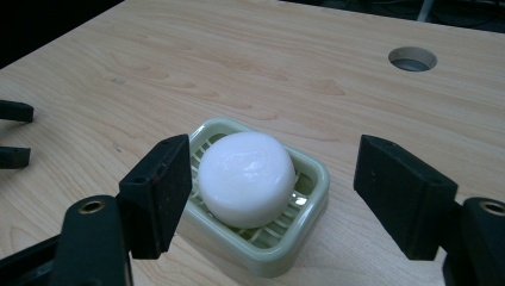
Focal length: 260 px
1. Confirm or deny: the round white soap bar at (245, 169) is wider than 10 cm. Return a boolean.
False
2. How far into the scene is the round white soap bar at (245, 169), counting from the camera?
Looks like 16.9 cm.
